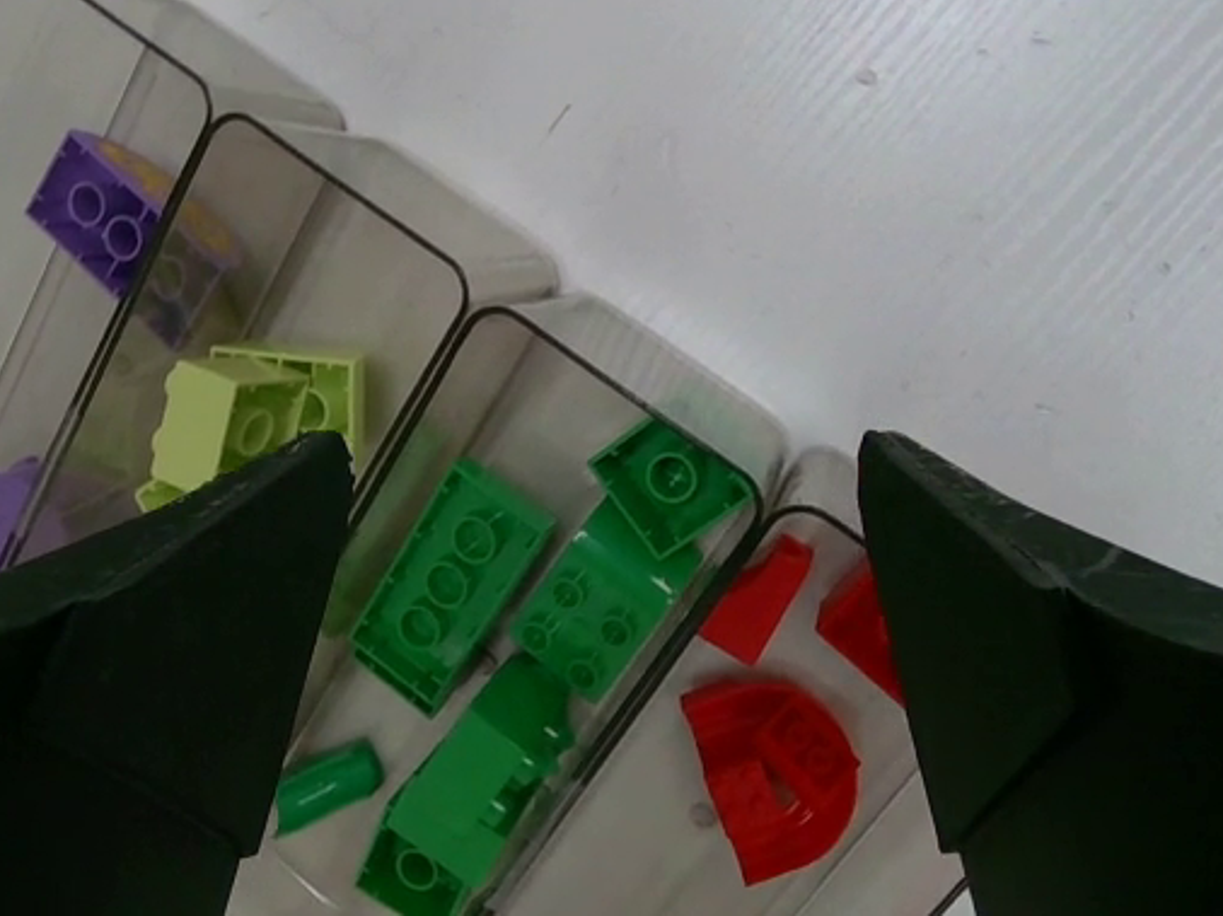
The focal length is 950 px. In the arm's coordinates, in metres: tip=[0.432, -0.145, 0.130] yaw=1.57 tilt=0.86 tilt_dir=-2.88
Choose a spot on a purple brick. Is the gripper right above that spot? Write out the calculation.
Purple brick: at (90, 204)
Going straight down, the gripper lands at: (692, 401)
Offset right in the image ≈ -0.189 m
Offset up in the image ≈ 0.052 m
Image right, in the arm's axes = (cos(yaw), sin(yaw)) = (cos(1.57), sin(1.57)) = (0.001, 1.000)
Image up, in the arm's axes = (-sin(yaw), cos(yaw)) = (-1.000, 0.001)
Move = offset right × image right + offset up × image up = -0.189 × (0.001, 1.000) + 0.052 × (-1.000, 0.001) = (-0.052, -0.189) m
Goal = tip + move = (0.432, -0.145) + (-0.052, -0.189) = (0.380, -0.334) m
Distance to move = √((-0.052)² + (-0.189)²) = 0.196 m
Lined up (within 0.02 m)? 0.196 ≥ 0.02, so no
